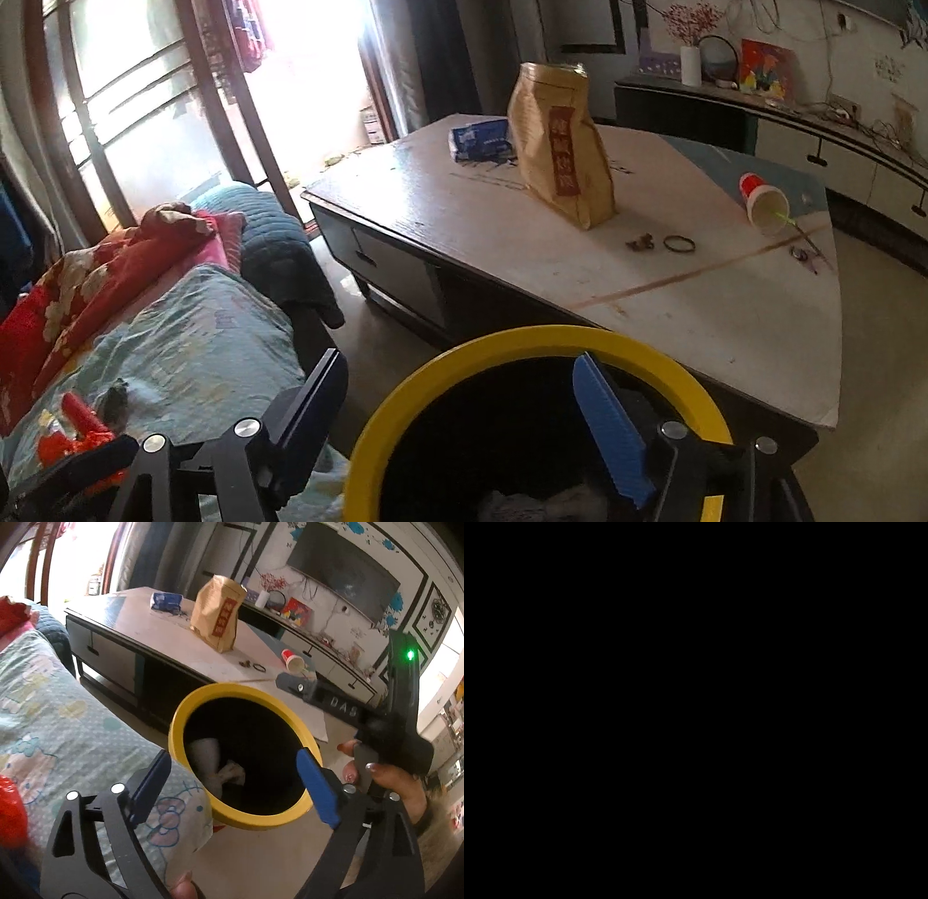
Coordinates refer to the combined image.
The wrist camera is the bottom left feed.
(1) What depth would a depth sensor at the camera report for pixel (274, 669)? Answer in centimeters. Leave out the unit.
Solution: 68.8
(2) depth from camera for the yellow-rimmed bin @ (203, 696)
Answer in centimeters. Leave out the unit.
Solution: 31.1
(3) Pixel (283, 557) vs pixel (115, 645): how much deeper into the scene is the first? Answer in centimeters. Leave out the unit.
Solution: 88.0
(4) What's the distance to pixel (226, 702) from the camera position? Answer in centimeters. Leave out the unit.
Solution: 35.5
